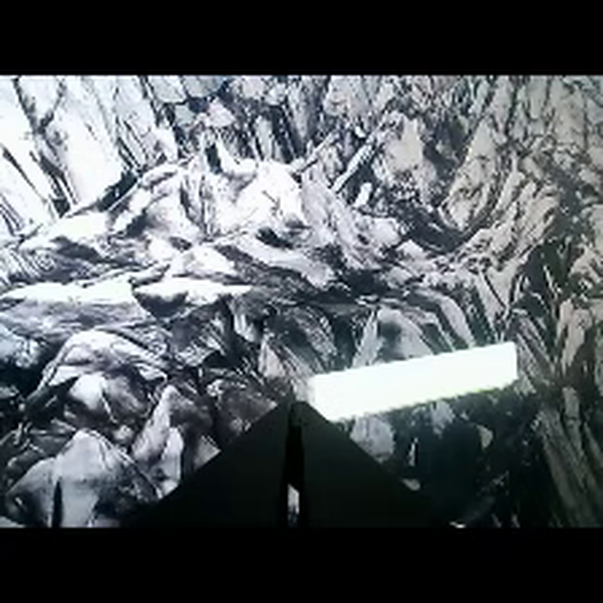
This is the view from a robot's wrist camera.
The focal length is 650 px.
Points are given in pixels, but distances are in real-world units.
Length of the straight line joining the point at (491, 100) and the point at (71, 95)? 0.394m
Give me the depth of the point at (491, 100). 0.614m
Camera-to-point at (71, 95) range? 0.415m
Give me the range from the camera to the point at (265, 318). 0.472m
